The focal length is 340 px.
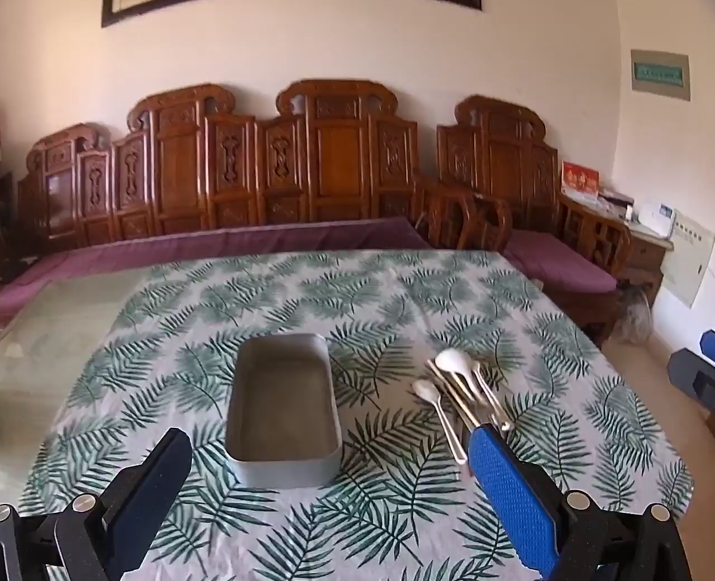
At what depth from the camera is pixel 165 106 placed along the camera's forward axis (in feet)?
3.954

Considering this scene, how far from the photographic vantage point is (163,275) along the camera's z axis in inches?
29.48

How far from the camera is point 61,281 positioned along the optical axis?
73.0cm

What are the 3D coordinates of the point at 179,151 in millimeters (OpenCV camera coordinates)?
(-768, -642, 1291)

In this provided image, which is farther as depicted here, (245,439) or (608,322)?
(608,322)

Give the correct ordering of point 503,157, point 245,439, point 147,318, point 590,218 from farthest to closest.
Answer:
point 503,157
point 590,218
point 147,318
point 245,439

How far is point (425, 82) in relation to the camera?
137.0 cm

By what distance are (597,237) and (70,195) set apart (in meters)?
2.523

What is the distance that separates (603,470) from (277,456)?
1.412ft

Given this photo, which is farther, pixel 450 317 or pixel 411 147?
pixel 411 147

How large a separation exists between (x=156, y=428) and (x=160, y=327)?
248mm

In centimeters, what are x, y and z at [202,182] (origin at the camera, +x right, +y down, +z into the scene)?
(-66.1, -49.0, 134.3)

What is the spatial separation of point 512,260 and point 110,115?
6.086 ft

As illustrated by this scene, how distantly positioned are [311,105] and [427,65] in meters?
0.582

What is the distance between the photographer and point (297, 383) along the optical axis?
0.456m

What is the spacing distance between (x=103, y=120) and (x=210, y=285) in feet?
4.310

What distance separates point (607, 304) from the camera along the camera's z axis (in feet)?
3.794

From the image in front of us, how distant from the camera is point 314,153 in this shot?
139.1cm

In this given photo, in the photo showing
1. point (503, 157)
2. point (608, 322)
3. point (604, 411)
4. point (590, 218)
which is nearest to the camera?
point (604, 411)

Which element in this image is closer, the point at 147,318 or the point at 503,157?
the point at 147,318

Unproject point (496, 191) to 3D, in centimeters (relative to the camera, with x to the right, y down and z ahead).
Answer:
(67.9, -49.4, 153.3)

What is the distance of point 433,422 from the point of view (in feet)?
1.345

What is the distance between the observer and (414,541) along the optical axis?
0.875 feet
